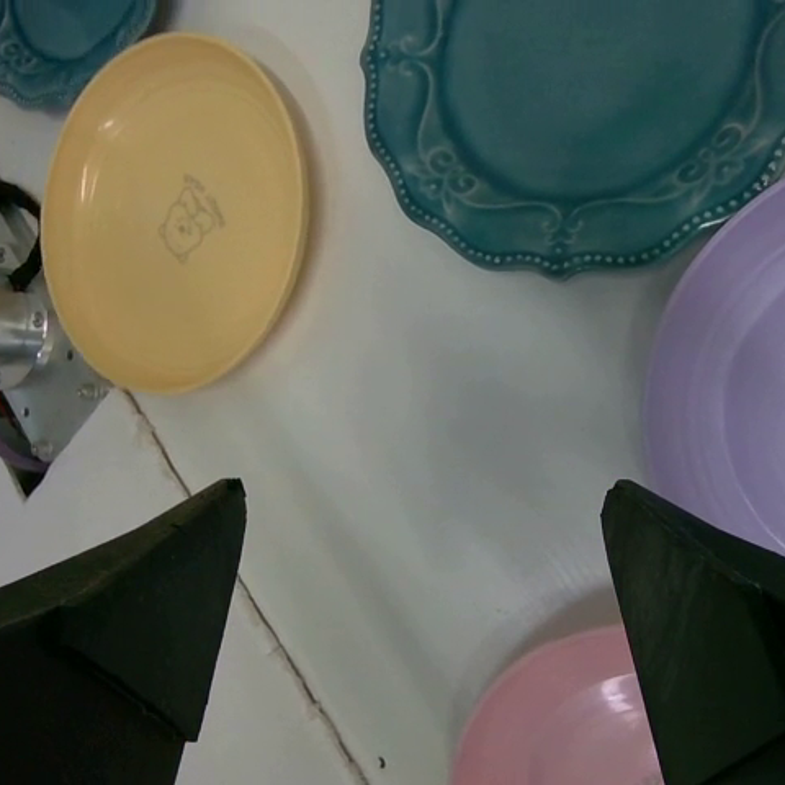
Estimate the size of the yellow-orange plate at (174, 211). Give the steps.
True span ≈ 20.2 cm
Edge pixels: (174, 35), (174, 391)
Span in the image = 391 - 35 = 356 px
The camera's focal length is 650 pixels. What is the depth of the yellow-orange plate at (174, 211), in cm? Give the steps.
Distance from the camera = focal length * true span / span in the image = 650 * 20.2 / 356 = 36.9 cm
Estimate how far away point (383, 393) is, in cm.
32.7
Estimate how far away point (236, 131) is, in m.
0.349
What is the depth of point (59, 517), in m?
0.432
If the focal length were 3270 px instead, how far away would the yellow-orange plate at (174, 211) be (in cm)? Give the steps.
Distance from the camera = focal length * true span / span in the image = 3270 * 20.2 / 356 = 185.5 cm
